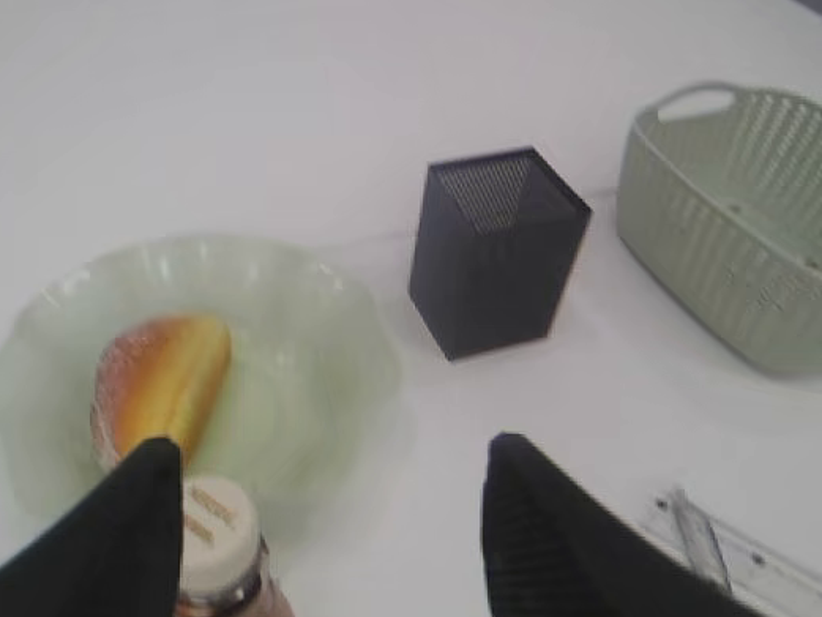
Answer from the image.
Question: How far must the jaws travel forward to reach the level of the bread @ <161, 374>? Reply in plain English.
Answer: The approach depth from the fingertips to the bread @ <161, 374> is about 25.9 centimeters.

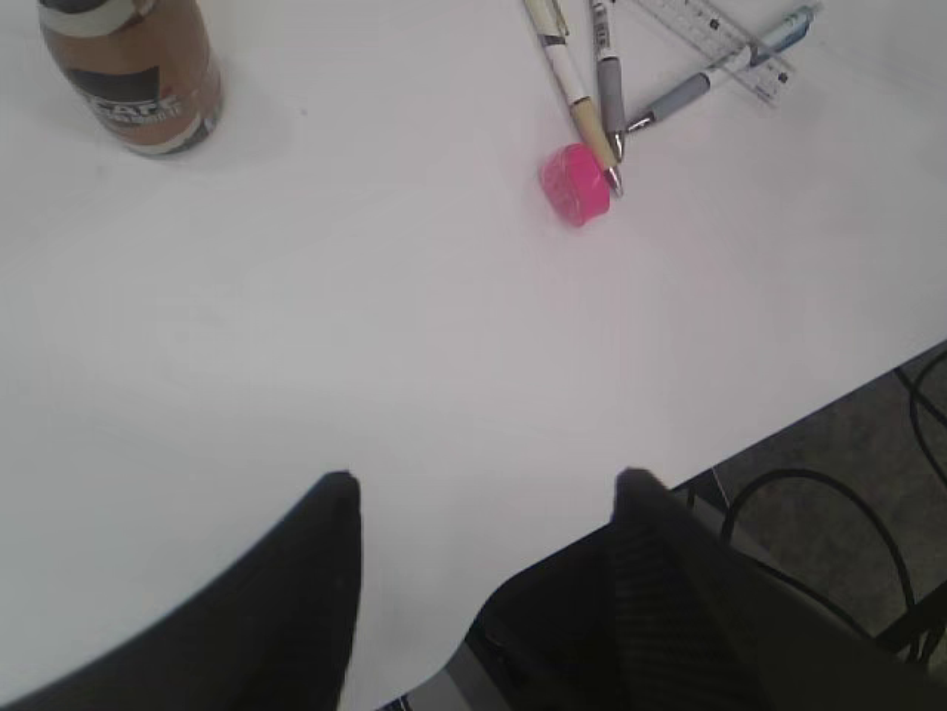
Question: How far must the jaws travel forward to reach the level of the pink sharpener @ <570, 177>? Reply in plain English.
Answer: The approach depth from the fingertips to the pink sharpener @ <570, 177> is about 26.1 centimeters.

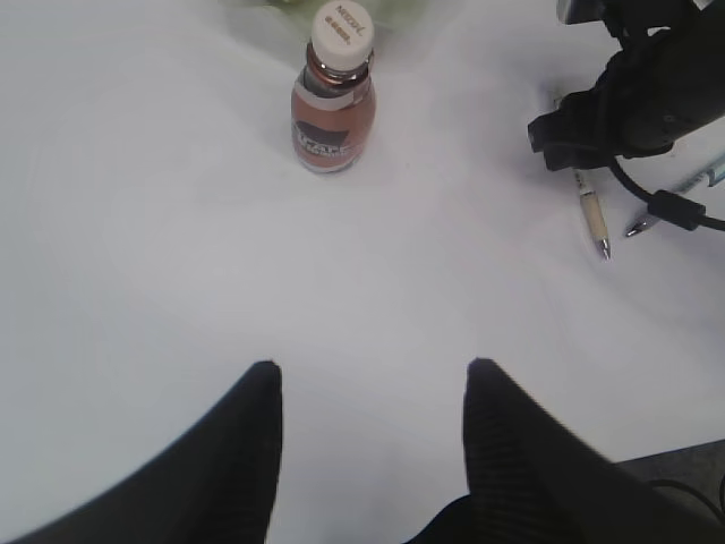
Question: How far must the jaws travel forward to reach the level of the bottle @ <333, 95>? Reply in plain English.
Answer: The approach depth from the fingertips to the bottle @ <333, 95> is about 23.4 centimeters.

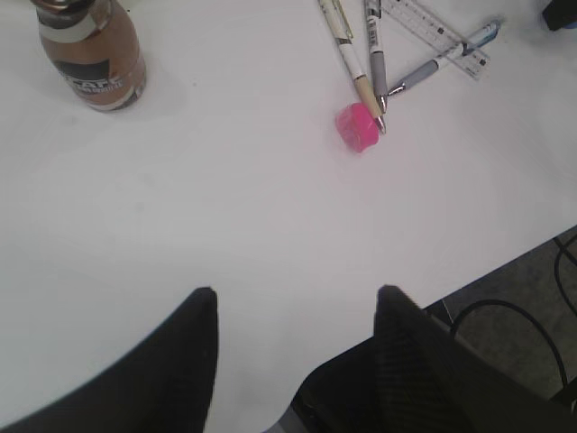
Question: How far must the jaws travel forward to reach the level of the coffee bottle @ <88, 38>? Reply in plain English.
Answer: The approach depth from the fingertips to the coffee bottle @ <88, 38> is about 16.9 centimeters.

